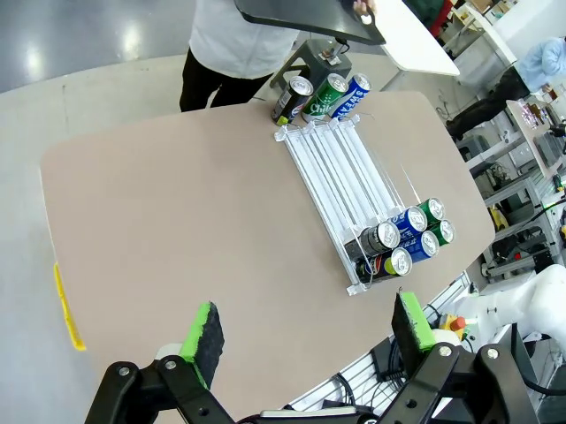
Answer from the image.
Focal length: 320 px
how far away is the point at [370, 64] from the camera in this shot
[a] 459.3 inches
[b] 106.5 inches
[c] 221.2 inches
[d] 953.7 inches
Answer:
[b] 106.5 inches
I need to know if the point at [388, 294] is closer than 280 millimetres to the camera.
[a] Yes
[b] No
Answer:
[b] No
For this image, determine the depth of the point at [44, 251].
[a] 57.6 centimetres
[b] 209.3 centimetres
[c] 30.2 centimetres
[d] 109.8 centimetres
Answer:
[d] 109.8 centimetres
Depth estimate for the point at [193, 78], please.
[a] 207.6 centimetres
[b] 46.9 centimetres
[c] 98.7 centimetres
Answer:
[c] 98.7 centimetres
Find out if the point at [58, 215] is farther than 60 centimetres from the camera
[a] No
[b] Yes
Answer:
[a] No
